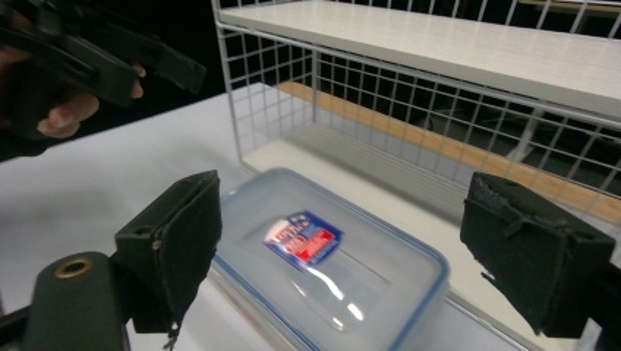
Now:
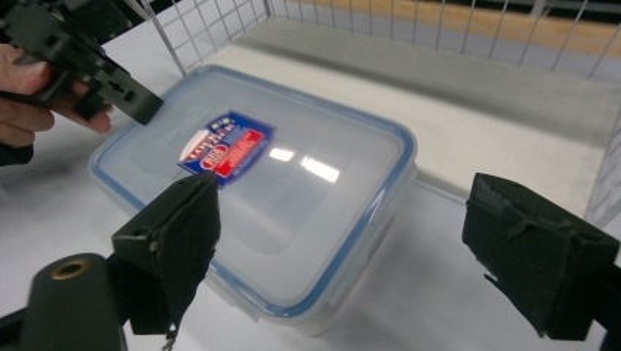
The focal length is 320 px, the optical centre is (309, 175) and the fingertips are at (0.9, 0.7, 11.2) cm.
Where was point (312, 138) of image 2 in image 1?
[372, 248]
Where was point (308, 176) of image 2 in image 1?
[368, 278]
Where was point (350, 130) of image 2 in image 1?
[399, 247]
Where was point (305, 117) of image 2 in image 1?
[365, 228]
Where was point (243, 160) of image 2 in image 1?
[319, 252]
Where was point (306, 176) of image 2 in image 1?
[367, 278]
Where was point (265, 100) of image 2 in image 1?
[333, 206]
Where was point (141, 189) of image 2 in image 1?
[235, 262]
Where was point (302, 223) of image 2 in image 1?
[364, 316]
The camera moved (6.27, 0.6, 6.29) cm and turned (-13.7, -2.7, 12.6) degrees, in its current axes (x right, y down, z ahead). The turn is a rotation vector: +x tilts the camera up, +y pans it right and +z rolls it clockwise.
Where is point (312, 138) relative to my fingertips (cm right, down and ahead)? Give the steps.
In image 1: (372, 248)
Lens distortion: small
Without the rotation = (372, 248) rotated by (13.7, 2.7, -12.6) degrees = (392, 154)
Shift in x = 392 - 312 = 80 px
Pixels from centre = 392 - 309 = 83 px
Depth = (focal length · move right - pixels from centre · move ahead) / shift = (320 · 6.27 - 83 · 6.29) / 80 = (2006.4 - 522.07) / 80 = 1484.33 / 80 = 18.6 cm
Right of the camera = (x - centre x) · depth / focal length = (312 - 309) · 18.6 / 320 = 0.2 cm
Down from the camera = (y - centre y) · depth / focal length = (138 - 175) · 18.6 / 320 = -2.2 cm
Offset = (right, down, depth) - fingertips = (0.2, -2.2, 18.6) - (0.9, 0.7, 11.2) = (-0.7, -2.9, 7.4) cm
If I closed now, would that point be between the fingertips? no
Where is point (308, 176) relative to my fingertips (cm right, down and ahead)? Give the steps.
In image 1: (368, 278)
Lens distortion: small
Without the rotation = (368, 278) rotated by (13.7, 2.7, -12.6) degrees = (393, 183)
Shift in x = 393 - 308 = 85 px
Pixels from centre = 393 - 309 = 84 px
Depth = (focal length · move right - pixels from centre · move ahead) / shift = (320 · 6.27 - 84 · 6.29) / 85 = (2006.4 - 528.36) / 85 = 1478.04 / 85 = 17.4 cm
Right of the camera = (x - centre x) · depth / focal length = (308 - 309) · 17.4 / 320 = -0.1 cm
Down from the camera = (y - centre y) · depth / focal length = (176 - 175) · 17.4 / 320 = 0.1 cm
Offset = (right, down, depth) - fingertips = (-0.1, 0.1, 17.4) - (0.9, 0.7, 11.2) = (-1.0, -0.6, 6.2) cm
If I closed now, would that point be between the fingertips? no
